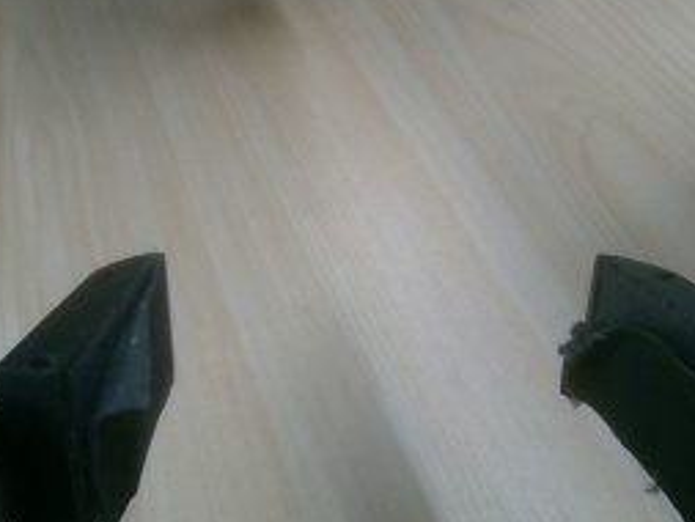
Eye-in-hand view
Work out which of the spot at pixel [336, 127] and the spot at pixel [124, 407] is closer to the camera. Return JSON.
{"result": "spot at pixel [124, 407]"}
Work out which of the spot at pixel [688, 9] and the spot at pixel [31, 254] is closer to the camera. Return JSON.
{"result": "spot at pixel [31, 254]"}
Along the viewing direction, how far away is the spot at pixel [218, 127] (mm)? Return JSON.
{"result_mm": 219}
